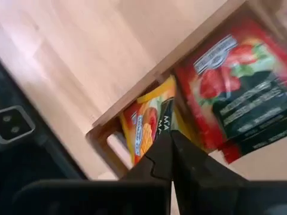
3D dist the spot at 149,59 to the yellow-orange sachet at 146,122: 7.6 cm
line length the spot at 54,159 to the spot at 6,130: 7.6 cm
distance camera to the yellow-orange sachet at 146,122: 15.1 cm
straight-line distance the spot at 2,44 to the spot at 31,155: 16.4 cm
